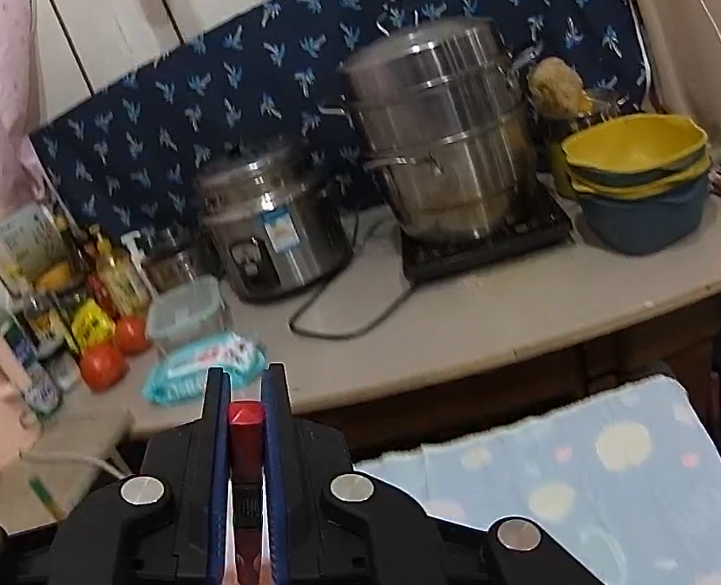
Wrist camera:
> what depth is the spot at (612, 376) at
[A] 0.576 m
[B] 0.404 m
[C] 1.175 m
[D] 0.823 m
D
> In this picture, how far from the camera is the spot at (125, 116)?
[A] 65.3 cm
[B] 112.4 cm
B
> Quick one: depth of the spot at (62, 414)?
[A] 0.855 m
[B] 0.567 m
A
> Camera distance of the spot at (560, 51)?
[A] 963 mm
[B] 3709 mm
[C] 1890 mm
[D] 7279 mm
A
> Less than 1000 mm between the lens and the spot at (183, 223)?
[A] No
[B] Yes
A
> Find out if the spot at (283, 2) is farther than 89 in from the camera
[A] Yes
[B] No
B
